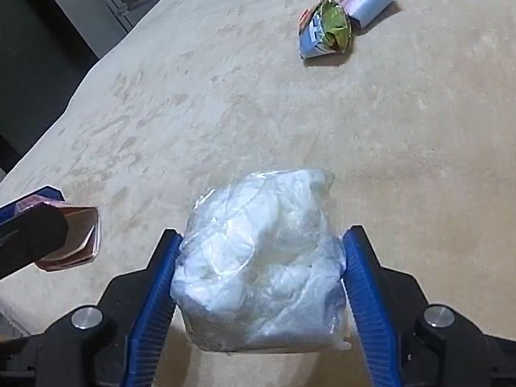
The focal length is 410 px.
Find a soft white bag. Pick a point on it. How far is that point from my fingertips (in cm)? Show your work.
Where the fingertips would meet: at (262, 252), depth ≈ 12.9 cm
Soft white bag: at (258, 270), depth ≈ 9.8 cm
Forward = object depth − fingertip depth = 9.8 − 12.9 = -3.1 cm
Right of the fingertips ≈ -0.1 cm
Down from the fingertips ≈ -0.4 cm
Straight-line distance = √(forward² + right² + down²) = √((-3.1)² + (-0.1)² + (-0.4)²) = 3.1 cm
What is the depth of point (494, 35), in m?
0.255
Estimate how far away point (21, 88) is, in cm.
149.5
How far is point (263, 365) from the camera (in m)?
0.191
